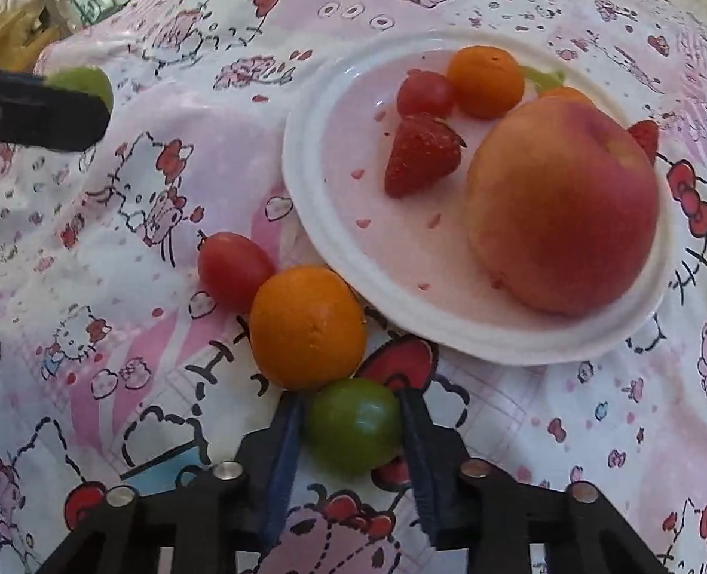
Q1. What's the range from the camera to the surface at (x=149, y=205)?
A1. 16.7cm

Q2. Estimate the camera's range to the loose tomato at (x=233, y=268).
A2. 13.4cm

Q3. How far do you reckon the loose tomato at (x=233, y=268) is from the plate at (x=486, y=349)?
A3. 9.5cm

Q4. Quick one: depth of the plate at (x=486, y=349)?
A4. 11.8cm

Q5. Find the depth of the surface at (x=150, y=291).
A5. 14.8cm

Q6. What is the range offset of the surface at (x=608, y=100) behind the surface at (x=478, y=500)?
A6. 9.4cm

